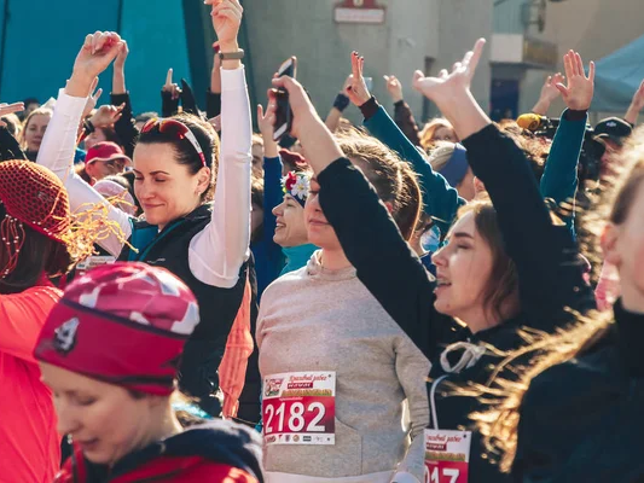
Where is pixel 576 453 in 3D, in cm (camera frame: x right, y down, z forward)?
(44, 37, 213)

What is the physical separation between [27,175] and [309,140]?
3.37 feet

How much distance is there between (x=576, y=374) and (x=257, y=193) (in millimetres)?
3605

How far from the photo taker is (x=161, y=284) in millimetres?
2200

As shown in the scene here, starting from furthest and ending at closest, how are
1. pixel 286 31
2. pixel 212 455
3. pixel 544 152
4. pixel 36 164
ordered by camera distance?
pixel 286 31, pixel 544 152, pixel 36 164, pixel 212 455

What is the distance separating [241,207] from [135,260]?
476mm

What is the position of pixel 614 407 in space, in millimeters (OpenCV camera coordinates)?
(503, 286, 2114)

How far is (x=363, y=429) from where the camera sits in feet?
11.1

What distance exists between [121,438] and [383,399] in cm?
137

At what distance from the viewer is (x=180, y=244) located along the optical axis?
393 centimetres

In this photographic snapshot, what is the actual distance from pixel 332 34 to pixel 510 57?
11.9 m

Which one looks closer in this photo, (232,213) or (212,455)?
(212,455)

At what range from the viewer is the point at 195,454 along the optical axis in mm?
2126

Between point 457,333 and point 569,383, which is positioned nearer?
point 569,383

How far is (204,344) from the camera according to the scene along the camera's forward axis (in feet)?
12.5

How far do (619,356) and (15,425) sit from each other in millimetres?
1829

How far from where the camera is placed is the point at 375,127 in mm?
4804

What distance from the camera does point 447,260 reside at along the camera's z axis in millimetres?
3044

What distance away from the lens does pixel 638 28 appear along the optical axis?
96.5ft

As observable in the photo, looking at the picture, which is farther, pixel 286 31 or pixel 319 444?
pixel 286 31

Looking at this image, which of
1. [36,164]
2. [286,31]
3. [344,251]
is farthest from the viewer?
[286,31]

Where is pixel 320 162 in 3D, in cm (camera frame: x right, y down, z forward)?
(0, -19, 302)

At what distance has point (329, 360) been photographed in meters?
3.43
